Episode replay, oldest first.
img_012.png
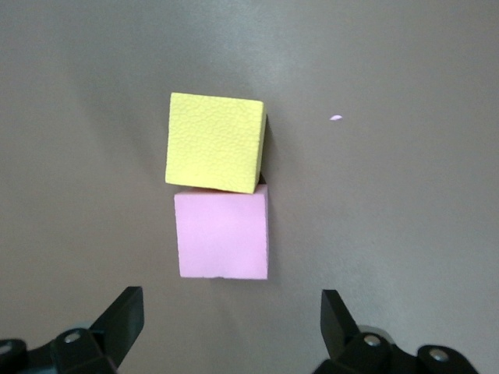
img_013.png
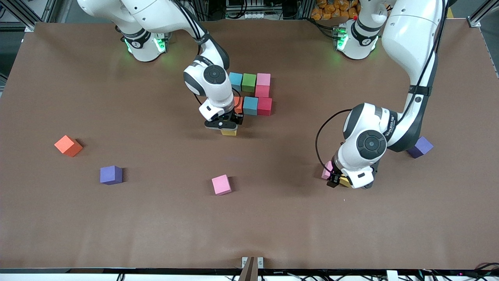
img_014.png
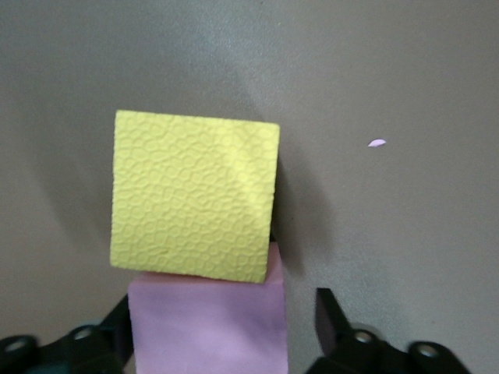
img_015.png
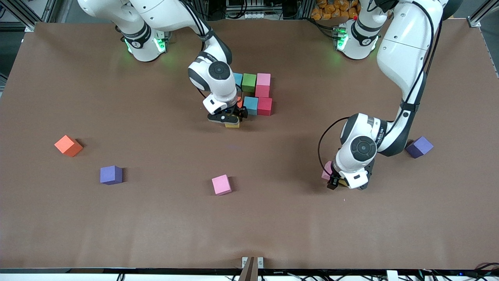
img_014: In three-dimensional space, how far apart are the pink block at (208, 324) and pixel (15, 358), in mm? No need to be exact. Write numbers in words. Sixty-two millimetres
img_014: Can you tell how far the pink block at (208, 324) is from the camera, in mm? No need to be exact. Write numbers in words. One hundred twenty millimetres
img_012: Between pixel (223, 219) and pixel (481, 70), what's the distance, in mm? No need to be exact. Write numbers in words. Two hundred thirty-one millimetres
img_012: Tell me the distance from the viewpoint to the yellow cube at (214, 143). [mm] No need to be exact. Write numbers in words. One hundred ninety-eight millimetres
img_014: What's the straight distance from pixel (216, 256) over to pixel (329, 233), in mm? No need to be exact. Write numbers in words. Eighty-three millimetres
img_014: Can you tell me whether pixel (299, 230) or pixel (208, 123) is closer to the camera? Pixel (208, 123)
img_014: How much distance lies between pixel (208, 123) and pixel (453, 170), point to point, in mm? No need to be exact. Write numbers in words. One hundred forty-two millimetres
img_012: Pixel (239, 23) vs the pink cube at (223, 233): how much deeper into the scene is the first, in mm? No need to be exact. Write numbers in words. Thirty-seven millimetres
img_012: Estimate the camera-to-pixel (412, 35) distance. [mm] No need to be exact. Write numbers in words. Two hundred thirty-six millimetres
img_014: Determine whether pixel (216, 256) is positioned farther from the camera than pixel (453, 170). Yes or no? No
